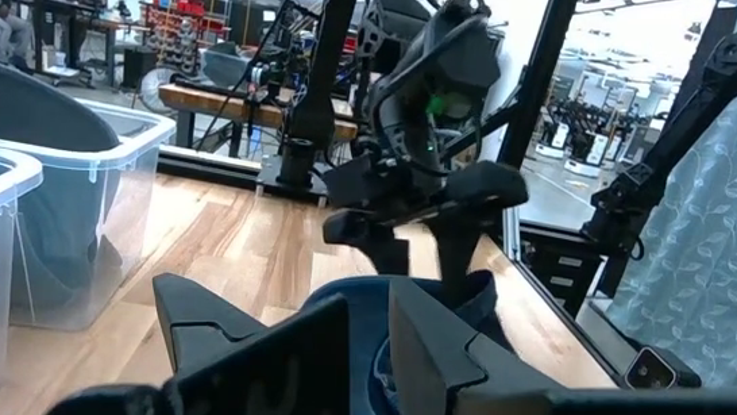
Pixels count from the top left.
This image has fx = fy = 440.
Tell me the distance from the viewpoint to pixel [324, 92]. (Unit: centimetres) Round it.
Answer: 70 cm.
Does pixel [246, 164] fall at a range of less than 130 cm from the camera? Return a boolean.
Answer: True
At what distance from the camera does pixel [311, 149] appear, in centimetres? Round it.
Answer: 77 cm.
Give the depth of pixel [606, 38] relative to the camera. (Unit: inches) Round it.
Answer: 161 in.
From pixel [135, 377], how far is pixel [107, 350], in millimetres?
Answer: 41 mm.
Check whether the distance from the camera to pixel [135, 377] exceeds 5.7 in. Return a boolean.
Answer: True
